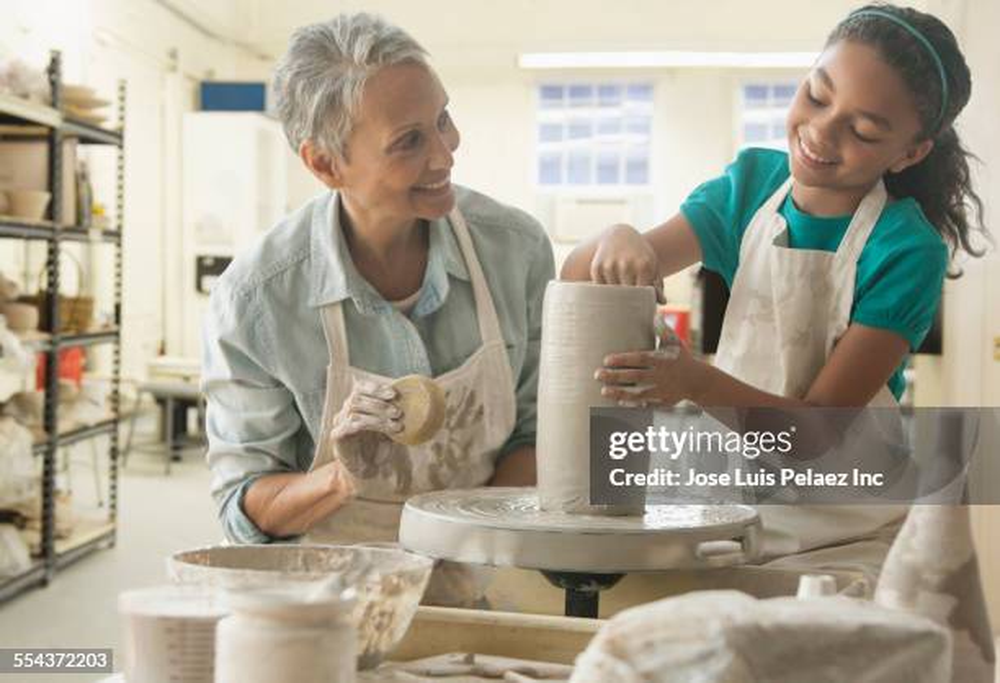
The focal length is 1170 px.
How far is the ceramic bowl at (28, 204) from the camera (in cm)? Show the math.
Edge pixels: (6, 199), (50, 199)
Actual size ≈ 16.3 cm
Size in the image = 50 − 6 = 44 px
Distance = focal length × actual size / size in the image = 1170 × 16.3 / 44 = 433.4 cm
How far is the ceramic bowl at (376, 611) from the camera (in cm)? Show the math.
Edge pixels: (173, 554), (390, 653)
Actual size ≈ 22.3 cm
Size in the image = √((390 − 173)² + (653 − 554)²) = 239 px
Distance = focal length × actual size / size in the image = 1170 × 22.3 / 239 = 109.2 cm
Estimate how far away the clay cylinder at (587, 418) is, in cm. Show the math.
Edge pixels: (602, 285), (587, 512)
Actual size ≈ 27.2 cm
Size in the image = √((602 − 587)² + (512 − 285)²) = 227 px
Distance = focal length × actual size / size in the image = 1170 × 27.2 / 227 = 140.2 cm
